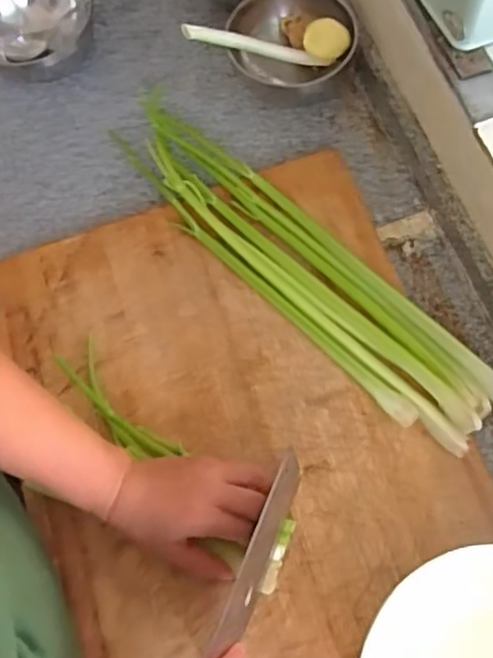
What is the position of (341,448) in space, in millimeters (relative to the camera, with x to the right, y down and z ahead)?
(87, 106, 590)

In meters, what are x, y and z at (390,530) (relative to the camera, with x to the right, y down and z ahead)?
(0.125, 0.172, 0.567)

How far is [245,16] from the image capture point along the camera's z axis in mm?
717

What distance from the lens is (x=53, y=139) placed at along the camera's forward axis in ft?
2.506

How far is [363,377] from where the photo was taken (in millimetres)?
602

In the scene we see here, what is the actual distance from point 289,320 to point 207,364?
89mm

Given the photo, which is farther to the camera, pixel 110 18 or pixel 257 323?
pixel 110 18

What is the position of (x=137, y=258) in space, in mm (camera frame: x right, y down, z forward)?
(-110, -74, 671)

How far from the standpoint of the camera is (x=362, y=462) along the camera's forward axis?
584mm

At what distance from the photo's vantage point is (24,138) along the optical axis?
2.507ft

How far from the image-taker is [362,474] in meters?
0.581

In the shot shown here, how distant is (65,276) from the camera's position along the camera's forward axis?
0.675m

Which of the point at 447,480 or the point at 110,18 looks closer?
the point at 447,480

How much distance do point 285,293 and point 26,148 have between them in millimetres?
362

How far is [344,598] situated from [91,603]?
21.3 centimetres

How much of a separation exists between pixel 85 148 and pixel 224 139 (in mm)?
161

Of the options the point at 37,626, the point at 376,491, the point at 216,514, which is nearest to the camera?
the point at 37,626

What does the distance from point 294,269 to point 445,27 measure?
26.4 centimetres

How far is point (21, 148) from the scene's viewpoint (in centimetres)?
76.2

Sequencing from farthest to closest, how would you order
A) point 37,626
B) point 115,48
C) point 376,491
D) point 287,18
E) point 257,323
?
point 115,48, point 287,18, point 257,323, point 376,491, point 37,626

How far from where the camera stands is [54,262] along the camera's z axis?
0.681 m

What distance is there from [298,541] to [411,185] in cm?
38.3

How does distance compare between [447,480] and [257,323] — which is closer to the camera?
[447,480]
